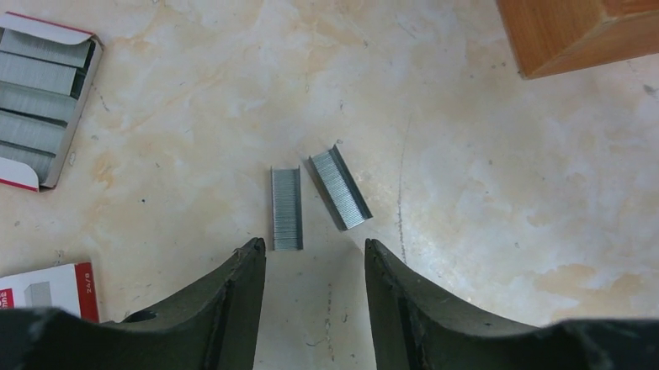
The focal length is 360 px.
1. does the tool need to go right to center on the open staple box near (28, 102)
No.
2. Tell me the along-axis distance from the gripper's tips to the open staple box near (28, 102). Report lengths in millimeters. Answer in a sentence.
Counting only the direction the gripper points, the open staple box near (28, 102) is ahead of the jaw tips by 49 millimeters.
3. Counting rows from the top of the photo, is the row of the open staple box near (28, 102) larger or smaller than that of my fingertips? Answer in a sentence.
The row number is smaller for the open staple box near (28, 102).
